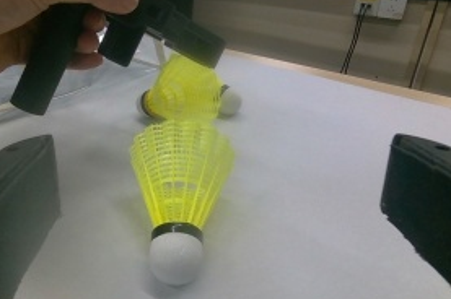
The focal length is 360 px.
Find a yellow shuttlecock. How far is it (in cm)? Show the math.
Pixel: (183, 153)
Edges: (176, 121), (201, 261)
Span in pixels = √((201 − 176)² + (261 − 121)²) = 142 px
Real span ≈ 7.9 cm
Distance = focal length × real span ÷ span in pixels = 360 × 7.9 ÷ 142 = 20.0 cm
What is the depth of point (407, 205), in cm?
8.4
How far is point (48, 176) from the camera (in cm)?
7.8
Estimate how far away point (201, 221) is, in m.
0.183
